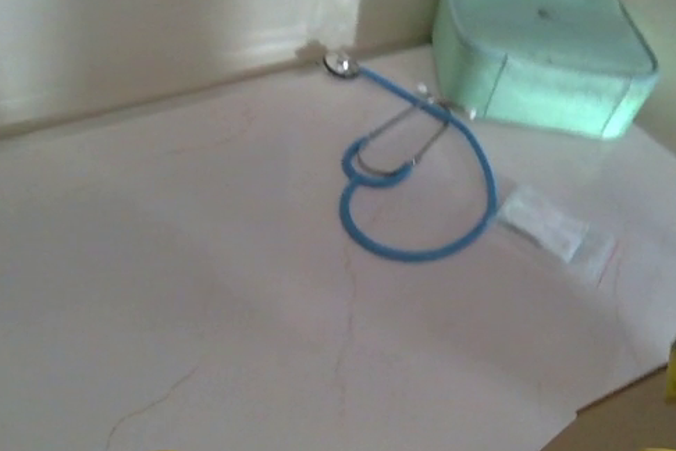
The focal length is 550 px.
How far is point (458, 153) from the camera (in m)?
0.615
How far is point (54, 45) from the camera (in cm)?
49.2
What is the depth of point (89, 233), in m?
0.453
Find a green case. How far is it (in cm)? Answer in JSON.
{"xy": [545, 48], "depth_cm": 62.4}
